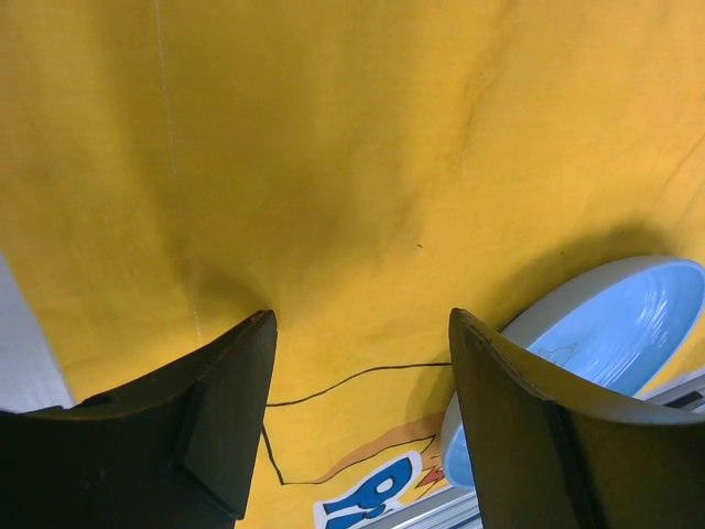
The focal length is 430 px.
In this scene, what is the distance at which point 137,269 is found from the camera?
125 millimetres

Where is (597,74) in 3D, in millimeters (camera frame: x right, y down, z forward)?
(87, -70, 155)

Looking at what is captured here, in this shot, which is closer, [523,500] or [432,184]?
[523,500]

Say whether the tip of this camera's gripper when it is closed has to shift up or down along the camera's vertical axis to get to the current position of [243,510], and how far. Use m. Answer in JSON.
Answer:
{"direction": "down", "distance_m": 0.045}

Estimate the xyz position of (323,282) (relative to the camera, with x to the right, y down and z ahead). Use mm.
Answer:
(-13, 6, 159)

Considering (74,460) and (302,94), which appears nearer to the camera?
(74,460)

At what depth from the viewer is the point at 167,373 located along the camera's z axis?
0.298ft

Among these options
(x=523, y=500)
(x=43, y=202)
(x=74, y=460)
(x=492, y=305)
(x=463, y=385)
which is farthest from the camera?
(x=492, y=305)

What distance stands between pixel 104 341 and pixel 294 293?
0.205ft

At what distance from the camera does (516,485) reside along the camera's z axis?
0.08 metres

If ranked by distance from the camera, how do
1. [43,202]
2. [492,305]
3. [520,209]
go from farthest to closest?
[492,305], [520,209], [43,202]

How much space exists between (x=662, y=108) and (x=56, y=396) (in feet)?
0.84

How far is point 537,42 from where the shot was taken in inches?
5.37

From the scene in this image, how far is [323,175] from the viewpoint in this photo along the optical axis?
0.13 metres

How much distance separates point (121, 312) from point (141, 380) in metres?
0.05

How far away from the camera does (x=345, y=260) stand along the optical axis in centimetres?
15.7

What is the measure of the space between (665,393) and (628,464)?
553 millimetres

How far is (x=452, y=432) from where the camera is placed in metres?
0.23

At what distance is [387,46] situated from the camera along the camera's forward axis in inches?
4.63

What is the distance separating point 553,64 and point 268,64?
9.8cm

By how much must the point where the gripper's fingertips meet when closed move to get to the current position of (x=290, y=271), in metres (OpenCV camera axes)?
(-0.024, -0.017, 0.000)

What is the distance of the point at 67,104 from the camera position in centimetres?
9.5

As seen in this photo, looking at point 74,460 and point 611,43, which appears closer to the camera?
point 74,460

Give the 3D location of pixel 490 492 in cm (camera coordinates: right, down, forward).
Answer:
(3.1, 5.4, 10.1)

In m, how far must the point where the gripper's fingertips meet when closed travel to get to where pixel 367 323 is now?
0.04

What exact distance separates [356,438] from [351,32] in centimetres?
20.2

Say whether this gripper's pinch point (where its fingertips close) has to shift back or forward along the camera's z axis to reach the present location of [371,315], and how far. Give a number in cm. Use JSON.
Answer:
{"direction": "forward", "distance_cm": 3.2}
